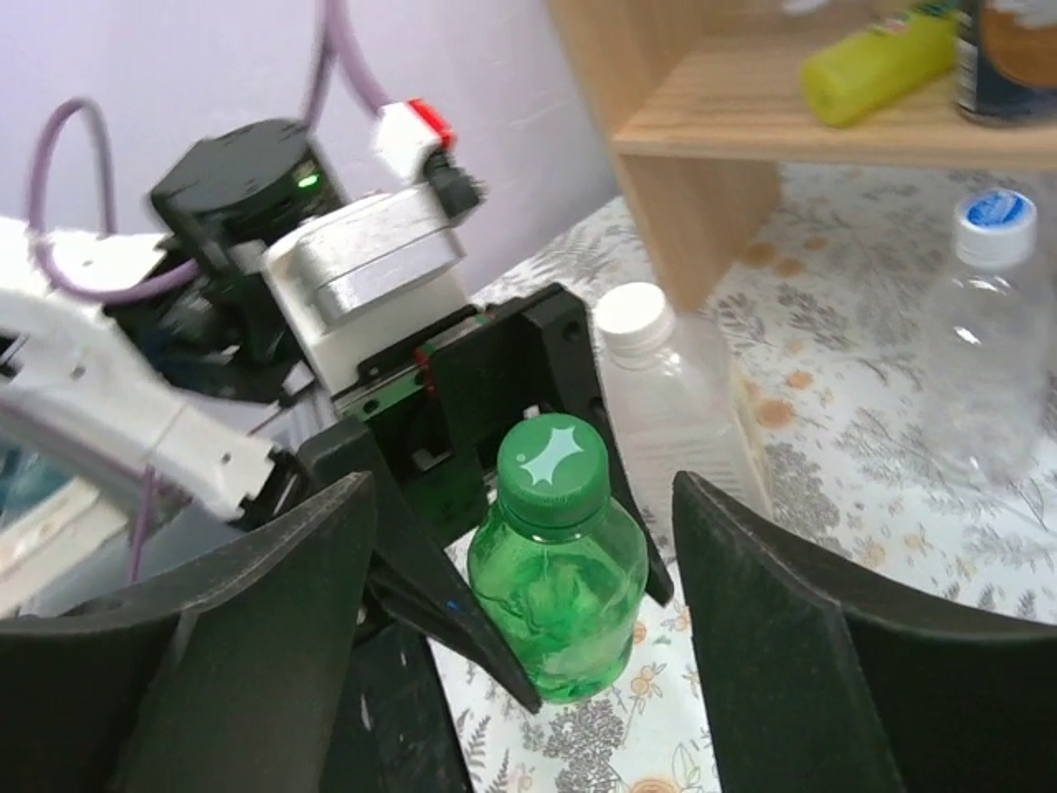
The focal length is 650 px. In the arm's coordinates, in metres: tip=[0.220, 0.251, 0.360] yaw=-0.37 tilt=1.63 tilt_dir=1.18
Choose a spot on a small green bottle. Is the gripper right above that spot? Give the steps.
Small green bottle: at (555, 562)
Spot straight below the gripper: below the image
Gap right in the image: about -0.011 m
Gap up in the image: about 0.007 m
Image right, in the arm's axes = (cos(yaw), sin(yaw)) = (cos(-0.37), sin(-0.37)) = (0.932, -0.362)
Image up, in the arm's axes = (-sin(yaw), cos(yaw)) = (0.362, 0.932)
Move = gap right * image right + gap up * image up = -0.011 * (0.932, -0.362) + 0.007 * (0.362, 0.932) = (-0.008, 0.011) m
New position = tip + move = (0.220, 0.251) + (-0.008, 0.011) = (0.212, 0.262) m
Distance to move = sqrt((-0.008)^2 + 0.011^2) = 0.014 m
Lined up (within 0.02 m)? 0.014 < 0.02, so yes
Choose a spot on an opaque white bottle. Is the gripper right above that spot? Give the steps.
Opaque white bottle: at (673, 384)
Spot straight below the gripper: below the image
Gap right in the image: about 0.017 m
Gap up in the image: about 0.165 m
Image right, in the arm's axes = (cos(yaw), sin(yaw)) = (cos(-0.37), sin(-0.37)) = (0.932, -0.362)
Image up, in the arm's axes = (-sin(yaw), cos(yaw)) = (0.362, 0.932)
Move = gap right * image right + gap up * image up = 0.017 * (0.932, -0.362) + 0.165 * (0.362, 0.932) = (0.076, 0.148) m
New position = tip + move = (0.220, 0.251) + (0.076, 0.148) = (0.296, 0.399) m
Distance to move = sqrt(0.076^2 + 0.148^2) = 0.166 m
Lined up (within 0.02 m)? 0.166 >= 0.02, so no
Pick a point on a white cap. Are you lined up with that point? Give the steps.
White cap: at (996, 222)
Spot straight below the gripper: below the image
Gap right in the image: about 0.182 m
Gap up in the image: about 0.182 m
Image right, in the arm's axes = (cos(yaw), sin(yaw)) = (cos(-0.37), sin(-0.37)) = (0.932, -0.362)
Image up, in the arm's axes = (-sin(yaw), cos(yaw)) = (0.362, 0.932)
Move = gap right * image right + gap up * image up = 0.182 * (0.932, -0.362) + 0.182 * (0.362, 0.932) = (0.236, 0.104) m
New position = tip + move = (0.220, 0.251) + (0.236, 0.104) = (0.456, 0.355) m
Distance to move = sqrt(0.236^2 + 0.104^2) = 0.258 m
Lined up (within 0.02 m)? 0.258 >= 0.02, so no
